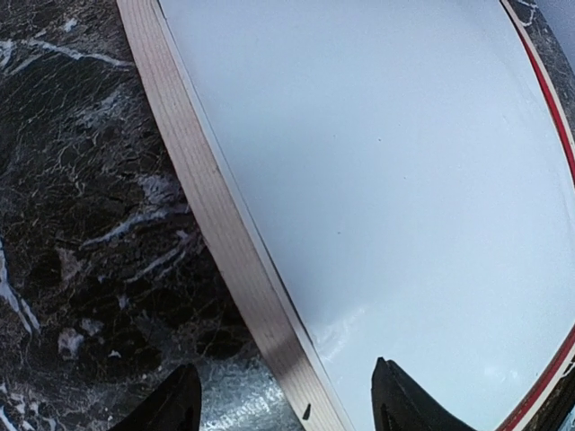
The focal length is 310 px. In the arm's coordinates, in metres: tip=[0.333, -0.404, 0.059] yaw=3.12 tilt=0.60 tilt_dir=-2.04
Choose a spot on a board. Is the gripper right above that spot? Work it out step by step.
Board: at (320, 343)
Going straight down, the gripper lands at: (271, 359)
Gap right in the image ≈ 0.028 m
Gap up in the image ≈ -0.001 m
Image right, in the arm's axes = (cos(yaw), sin(yaw)) = (cos(3.12), sin(3.12)) = (-1.000, 0.022)
Image up, in the arm's axes = (-sin(yaw), cos(yaw)) = (-0.022, -1.000)
Move = gap right × image right + gap up × image up = 0.028 × (-1.000, 0.022) + (-0.001) × (-0.022, -1.000) = (-0.028, 0.002) m
New position = tip + move = (0.333, -0.404) + (-0.028, 0.002) = (0.305, -0.402) m
Length of the move = √((-0.028)² + 0.002²) = 0.028 m
Lined up (within 0.02 m)? 0.028 ≥ 0.02, so no
